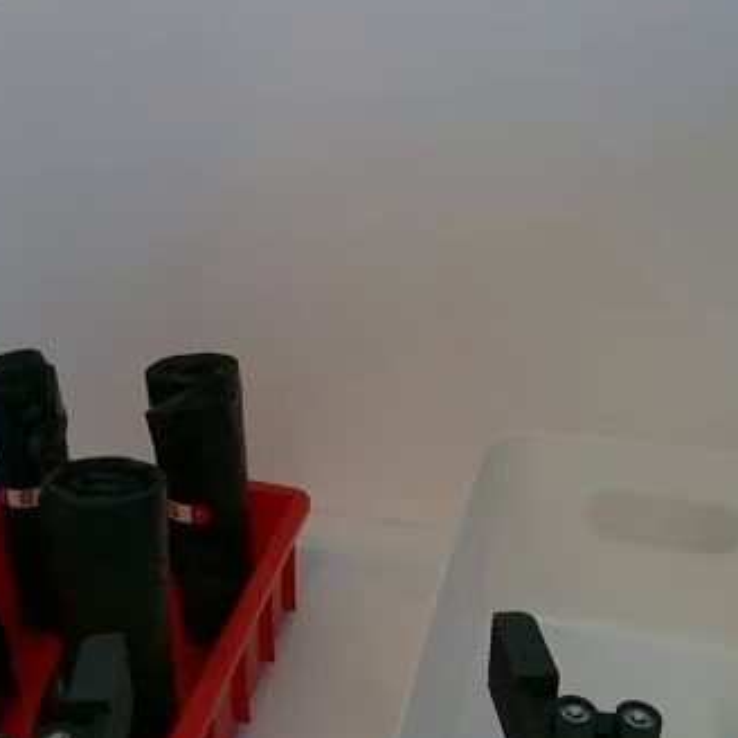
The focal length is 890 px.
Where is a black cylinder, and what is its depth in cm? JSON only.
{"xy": [104, 502], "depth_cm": 32.4}
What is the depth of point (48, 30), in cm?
55.6
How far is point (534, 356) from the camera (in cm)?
54.6
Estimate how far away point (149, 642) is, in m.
0.350
